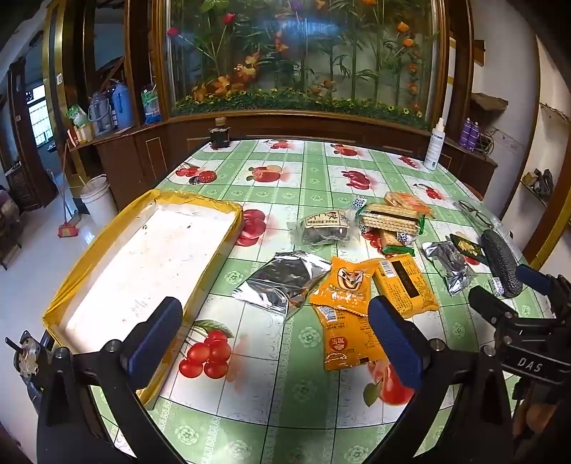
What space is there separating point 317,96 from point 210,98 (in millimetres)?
663

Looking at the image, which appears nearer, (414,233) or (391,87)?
(414,233)

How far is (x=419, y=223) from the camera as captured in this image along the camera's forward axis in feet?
0.84

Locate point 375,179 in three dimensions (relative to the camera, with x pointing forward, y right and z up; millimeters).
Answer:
(466, 237, 127)

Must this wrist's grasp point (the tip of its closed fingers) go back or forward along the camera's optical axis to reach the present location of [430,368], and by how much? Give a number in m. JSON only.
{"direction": "back", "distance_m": 0.078}

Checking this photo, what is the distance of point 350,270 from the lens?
0.25 m

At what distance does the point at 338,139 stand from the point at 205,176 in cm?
104.2

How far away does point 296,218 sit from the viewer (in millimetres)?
354

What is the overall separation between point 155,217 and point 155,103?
1281 mm

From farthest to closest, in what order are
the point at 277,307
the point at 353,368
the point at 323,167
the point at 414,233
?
the point at 323,167 > the point at 414,233 > the point at 277,307 > the point at 353,368

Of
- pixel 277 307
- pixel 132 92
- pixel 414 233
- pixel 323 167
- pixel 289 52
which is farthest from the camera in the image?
pixel 132 92

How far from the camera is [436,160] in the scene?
521 mm

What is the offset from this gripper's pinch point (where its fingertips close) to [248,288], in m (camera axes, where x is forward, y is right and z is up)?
(0.103, -0.028, -0.025)

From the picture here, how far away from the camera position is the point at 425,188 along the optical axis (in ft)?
1.47

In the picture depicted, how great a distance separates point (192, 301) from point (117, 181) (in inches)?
65.96

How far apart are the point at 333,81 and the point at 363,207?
1.17 meters

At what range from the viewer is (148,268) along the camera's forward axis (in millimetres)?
270

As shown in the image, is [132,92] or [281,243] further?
[132,92]

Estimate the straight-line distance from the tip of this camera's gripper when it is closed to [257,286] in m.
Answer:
0.11

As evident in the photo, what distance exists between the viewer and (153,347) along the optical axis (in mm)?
72

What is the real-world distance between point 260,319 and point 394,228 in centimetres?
21.7

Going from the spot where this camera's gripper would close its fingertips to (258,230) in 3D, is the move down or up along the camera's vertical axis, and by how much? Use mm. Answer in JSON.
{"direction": "up", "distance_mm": 41}

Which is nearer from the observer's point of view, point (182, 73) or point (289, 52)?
point (289, 52)

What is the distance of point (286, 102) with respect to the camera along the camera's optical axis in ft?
3.83

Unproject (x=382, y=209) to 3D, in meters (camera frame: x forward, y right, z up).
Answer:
(0.305, 0.164, 0.037)

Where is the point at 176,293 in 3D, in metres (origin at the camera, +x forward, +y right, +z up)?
(0.244, -0.119, -0.072)

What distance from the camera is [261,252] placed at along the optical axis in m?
0.30
